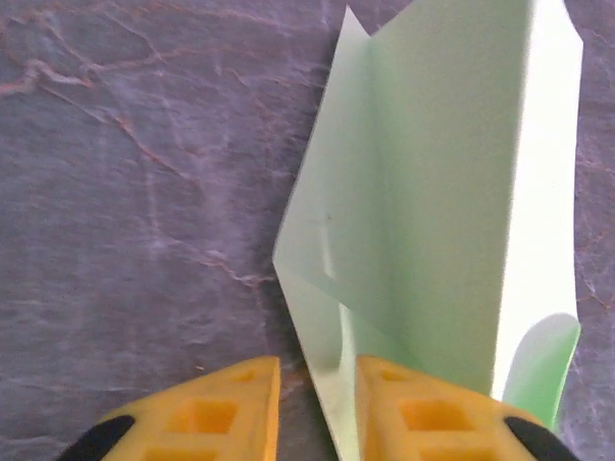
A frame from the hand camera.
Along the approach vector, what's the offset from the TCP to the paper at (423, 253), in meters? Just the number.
0.027

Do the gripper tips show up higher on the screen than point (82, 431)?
yes

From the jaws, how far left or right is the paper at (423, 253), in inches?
right by 1.1

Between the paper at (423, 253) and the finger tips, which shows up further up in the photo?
the paper at (423, 253)

